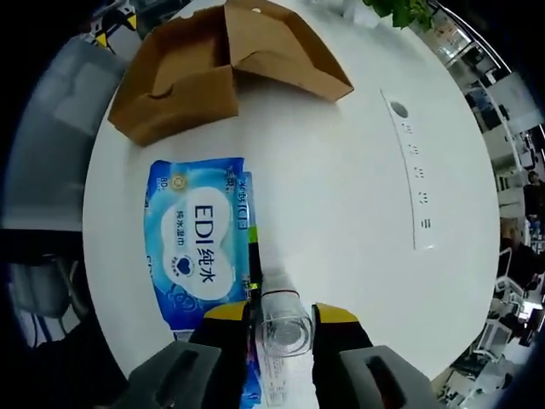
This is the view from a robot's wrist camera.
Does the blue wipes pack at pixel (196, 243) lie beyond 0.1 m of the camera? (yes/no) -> Yes
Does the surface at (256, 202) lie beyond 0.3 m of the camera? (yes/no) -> No
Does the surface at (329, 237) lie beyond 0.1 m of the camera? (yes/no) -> Yes
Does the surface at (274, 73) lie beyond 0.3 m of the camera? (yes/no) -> No
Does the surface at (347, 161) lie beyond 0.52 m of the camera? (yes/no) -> No
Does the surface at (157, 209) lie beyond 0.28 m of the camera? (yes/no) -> No
